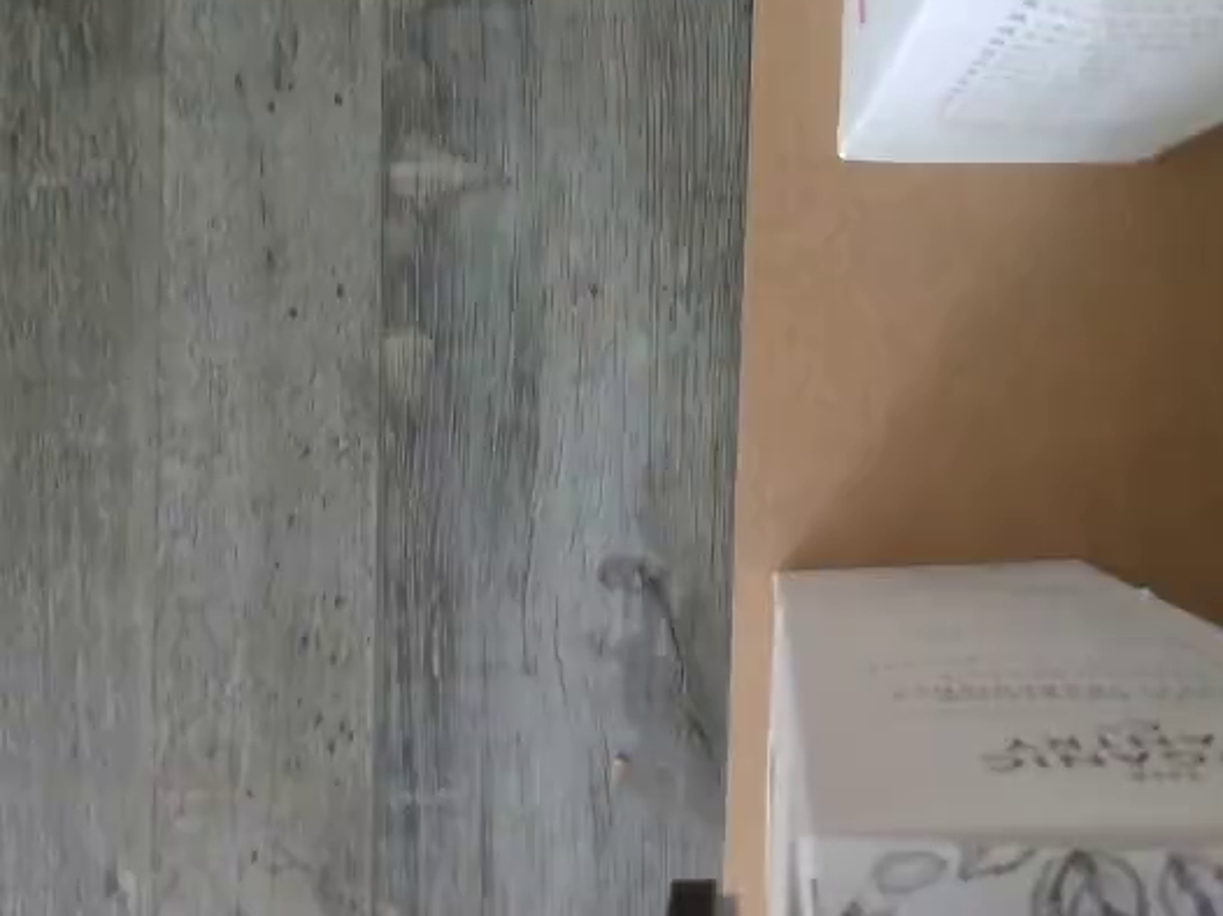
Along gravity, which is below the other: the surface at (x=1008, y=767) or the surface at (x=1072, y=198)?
surface at (x=1072, y=198)
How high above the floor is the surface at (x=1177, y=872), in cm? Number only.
26.1
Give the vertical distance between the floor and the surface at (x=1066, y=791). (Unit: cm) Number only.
24.8
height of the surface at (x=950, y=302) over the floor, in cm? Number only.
7.4
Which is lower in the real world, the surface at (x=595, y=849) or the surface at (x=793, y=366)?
surface at (x=595, y=849)
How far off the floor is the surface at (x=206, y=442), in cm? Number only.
0.0
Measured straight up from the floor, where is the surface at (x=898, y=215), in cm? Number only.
7.3
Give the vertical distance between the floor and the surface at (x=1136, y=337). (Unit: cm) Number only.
7.7
